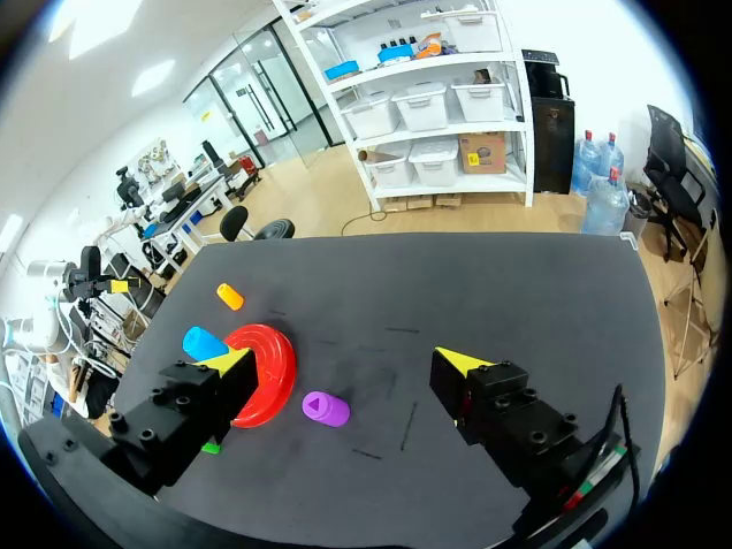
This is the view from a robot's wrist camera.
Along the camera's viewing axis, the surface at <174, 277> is 251.6 cm out.
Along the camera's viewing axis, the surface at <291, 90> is 273.6 cm out.
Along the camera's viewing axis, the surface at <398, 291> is 34.6 cm out.
